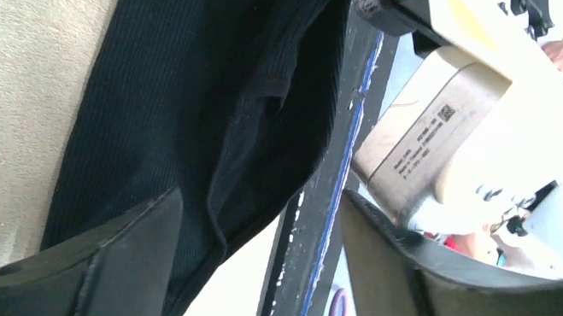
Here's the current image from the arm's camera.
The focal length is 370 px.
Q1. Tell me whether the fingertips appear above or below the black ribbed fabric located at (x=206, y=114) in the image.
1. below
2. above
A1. 1.

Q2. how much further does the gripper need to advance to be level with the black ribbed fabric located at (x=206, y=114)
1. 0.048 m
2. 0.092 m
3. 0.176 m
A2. 1.

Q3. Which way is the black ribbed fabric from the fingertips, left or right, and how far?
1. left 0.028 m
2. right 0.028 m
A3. 1.

